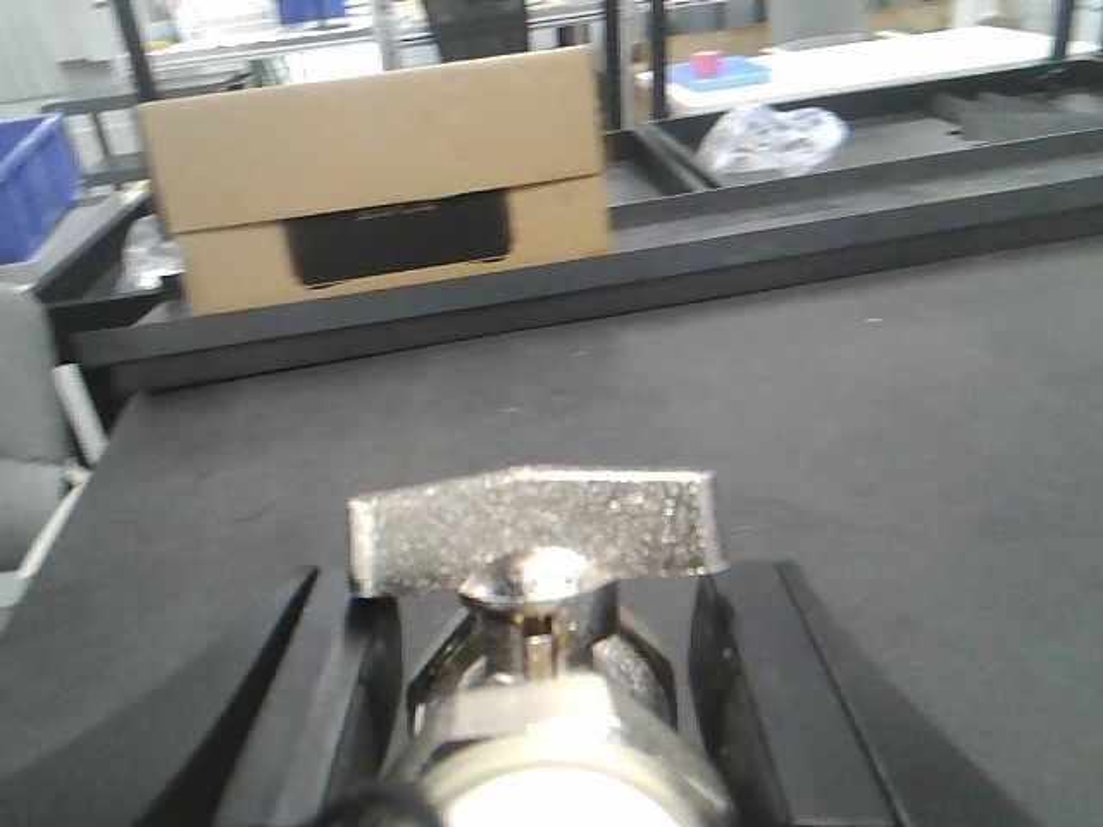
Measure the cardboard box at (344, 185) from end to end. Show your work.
Physical span ≈ 46.5 cm
Opposite edges: (161, 210), (602, 152)
Span in the image = √((602 - 161)² + (210 - 152)²) = 445 px
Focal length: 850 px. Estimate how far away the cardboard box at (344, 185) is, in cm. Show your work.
Distance from the camera = focal length · physical span / span in the image = 850 · 46.5 / 445 = 88.8 cm
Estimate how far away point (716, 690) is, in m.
0.096
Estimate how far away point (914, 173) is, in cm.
130.0
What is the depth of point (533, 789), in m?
0.077
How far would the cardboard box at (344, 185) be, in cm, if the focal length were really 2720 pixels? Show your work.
Distance from the camera = focal length · physical span / span in the image = 2720 · 46.5 / 445 = 284.2 cm
